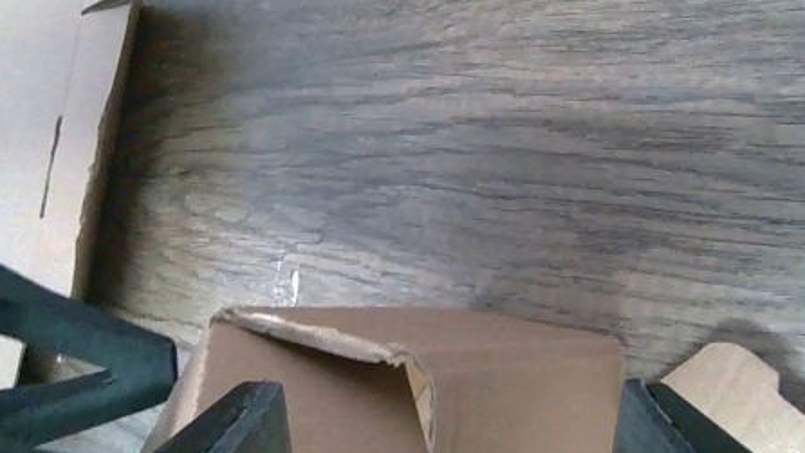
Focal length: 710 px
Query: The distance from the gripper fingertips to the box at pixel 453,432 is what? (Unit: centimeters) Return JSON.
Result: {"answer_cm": 2.9}
